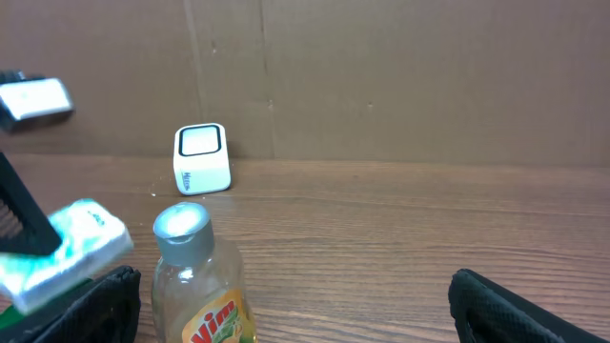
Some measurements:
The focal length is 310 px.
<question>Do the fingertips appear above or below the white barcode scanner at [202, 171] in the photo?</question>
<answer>below</answer>
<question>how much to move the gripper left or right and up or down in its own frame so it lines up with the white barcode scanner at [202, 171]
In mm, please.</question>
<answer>left: 168 millimeters, then down: 143 millimeters</answer>
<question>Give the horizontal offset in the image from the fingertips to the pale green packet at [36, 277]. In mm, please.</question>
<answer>left: 172 millimeters</answer>
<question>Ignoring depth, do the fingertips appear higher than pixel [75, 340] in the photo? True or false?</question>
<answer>true</answer>
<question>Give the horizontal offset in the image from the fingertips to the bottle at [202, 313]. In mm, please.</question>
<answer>left: 58 millimeters</answer>
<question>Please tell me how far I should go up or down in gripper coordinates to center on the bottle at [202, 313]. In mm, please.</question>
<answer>down: 79 millimeters</answer>
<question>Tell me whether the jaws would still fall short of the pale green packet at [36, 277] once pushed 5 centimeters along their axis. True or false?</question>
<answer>true</answer>
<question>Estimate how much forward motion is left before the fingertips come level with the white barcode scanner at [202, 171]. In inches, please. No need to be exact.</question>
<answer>15 inches</answer>
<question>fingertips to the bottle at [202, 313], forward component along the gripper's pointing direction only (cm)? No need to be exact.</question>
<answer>6 centimeters</answer>
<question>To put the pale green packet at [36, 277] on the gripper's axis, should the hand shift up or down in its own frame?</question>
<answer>down</answer>
